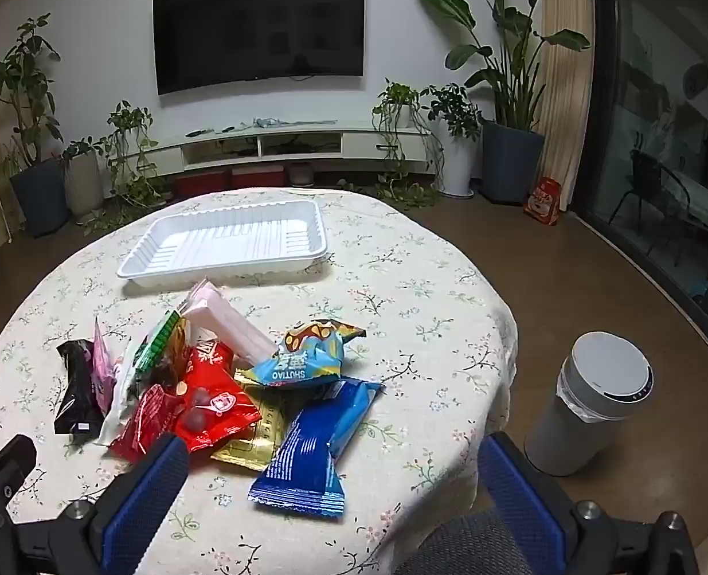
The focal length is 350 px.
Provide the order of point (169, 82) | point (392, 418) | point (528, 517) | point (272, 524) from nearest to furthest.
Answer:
point (528, 517), point (272, 524), point (392, 418), point (169, 82)

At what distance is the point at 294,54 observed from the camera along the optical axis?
1.85 metres

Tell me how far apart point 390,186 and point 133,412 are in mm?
2042

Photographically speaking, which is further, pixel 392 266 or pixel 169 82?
pixel 169 82

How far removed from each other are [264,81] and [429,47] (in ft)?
3.61

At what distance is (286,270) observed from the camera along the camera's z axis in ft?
1.40

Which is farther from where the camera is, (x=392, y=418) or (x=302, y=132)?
(x=302, y=132)

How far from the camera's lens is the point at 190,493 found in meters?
0.19

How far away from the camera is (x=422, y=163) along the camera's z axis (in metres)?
2.17

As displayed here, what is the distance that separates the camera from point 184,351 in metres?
0.25

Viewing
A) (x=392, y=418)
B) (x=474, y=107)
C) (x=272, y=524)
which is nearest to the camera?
(x=272, y=524)

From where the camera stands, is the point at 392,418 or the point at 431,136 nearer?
the point at 392,418

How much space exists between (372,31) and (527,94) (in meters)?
1.07

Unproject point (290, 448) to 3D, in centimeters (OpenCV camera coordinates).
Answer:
(-4.0, 10.2, 20.6)

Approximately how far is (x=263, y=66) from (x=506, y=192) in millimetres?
1757

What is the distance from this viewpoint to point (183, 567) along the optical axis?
14.7 cm

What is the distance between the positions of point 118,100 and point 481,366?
102.56 inches

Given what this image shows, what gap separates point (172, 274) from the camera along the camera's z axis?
0.41 meters

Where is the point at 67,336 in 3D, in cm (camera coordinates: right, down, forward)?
(-35.4, 4.8, 32.8)

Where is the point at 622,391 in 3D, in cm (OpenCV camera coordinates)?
(50.6, 17.0, 49.4)

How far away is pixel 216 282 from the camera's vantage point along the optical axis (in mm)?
419

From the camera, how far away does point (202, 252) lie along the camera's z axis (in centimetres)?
48.9

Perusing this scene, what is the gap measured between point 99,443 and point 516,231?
208.7 cm
